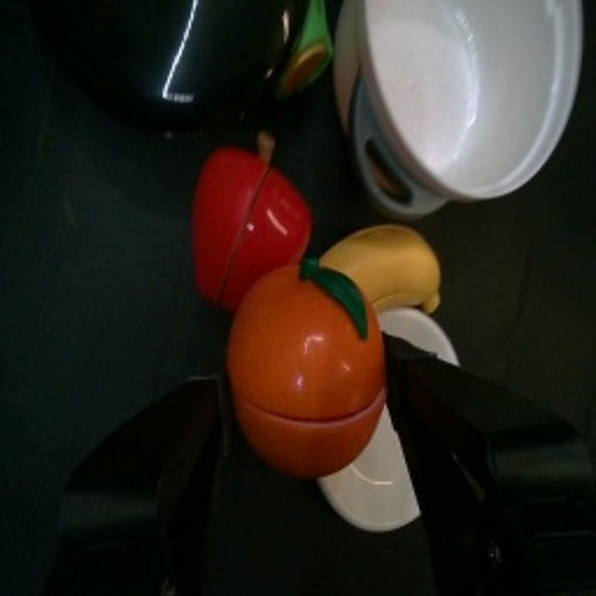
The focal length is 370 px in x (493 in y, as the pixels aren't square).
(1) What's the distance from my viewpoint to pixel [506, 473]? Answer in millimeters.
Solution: 71mm
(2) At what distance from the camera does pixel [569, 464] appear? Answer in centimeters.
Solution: 7.2cm
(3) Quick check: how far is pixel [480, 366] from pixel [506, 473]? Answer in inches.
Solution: 8.0in
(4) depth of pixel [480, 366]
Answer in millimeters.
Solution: 256mm
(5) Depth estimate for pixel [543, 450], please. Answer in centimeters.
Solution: 7.2cm
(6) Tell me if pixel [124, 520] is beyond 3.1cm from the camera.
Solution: Yes
